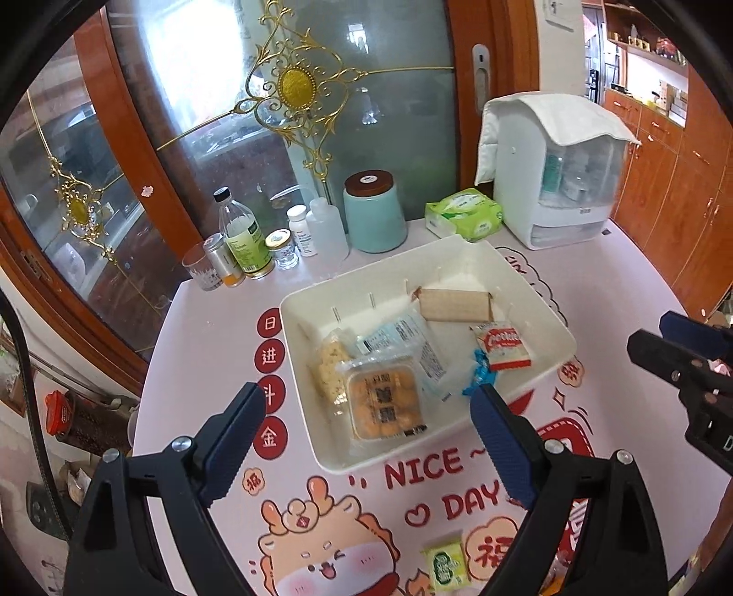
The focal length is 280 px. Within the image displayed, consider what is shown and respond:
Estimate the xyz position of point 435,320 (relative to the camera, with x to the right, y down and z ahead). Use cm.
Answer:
(10.4, 1.5, 40.7)

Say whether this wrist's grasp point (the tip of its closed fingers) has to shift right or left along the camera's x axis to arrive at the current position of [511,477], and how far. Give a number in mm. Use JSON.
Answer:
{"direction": "right", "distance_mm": 46}

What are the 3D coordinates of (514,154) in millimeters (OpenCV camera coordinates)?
(256, -266, 377)

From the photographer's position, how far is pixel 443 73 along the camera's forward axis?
371 millimetres

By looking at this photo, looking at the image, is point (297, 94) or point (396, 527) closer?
point (396, 527)

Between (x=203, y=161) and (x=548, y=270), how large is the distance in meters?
0.684

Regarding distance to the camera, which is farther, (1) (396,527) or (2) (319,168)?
(2) (319,168)

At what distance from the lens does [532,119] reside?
289mm

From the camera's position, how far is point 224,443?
0.073m

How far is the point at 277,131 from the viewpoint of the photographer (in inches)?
16.53

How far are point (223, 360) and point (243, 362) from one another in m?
0.046

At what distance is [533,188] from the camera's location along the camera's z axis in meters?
0.369

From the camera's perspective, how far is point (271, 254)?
1.728 feet

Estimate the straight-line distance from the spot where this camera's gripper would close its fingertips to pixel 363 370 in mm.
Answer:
183

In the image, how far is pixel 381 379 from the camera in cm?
29.4

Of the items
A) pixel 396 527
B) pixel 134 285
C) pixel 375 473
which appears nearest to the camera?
pixel 396 527

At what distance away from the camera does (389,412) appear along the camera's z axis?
0.915 feet

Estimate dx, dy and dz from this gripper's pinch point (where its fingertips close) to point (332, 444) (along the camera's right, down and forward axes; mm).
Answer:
(-36, 118, 165)

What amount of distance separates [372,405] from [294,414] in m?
0.133

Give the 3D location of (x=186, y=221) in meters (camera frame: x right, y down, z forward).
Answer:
(-0.380, -0.190, 0.495)

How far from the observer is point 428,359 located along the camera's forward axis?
0.339 meters

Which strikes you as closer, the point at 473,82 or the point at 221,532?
the point at 221,532

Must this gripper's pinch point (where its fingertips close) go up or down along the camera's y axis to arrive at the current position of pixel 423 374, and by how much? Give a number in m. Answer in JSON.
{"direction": "down", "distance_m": 0.041}

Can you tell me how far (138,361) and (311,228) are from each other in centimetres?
102.3

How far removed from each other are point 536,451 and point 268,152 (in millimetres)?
564

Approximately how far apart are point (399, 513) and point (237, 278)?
50.7 centimetres

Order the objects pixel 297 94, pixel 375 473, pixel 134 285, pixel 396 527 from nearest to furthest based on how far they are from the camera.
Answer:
pixel 396 527 → pixel 375 473 → pixel 297 94 → pixel 134 285
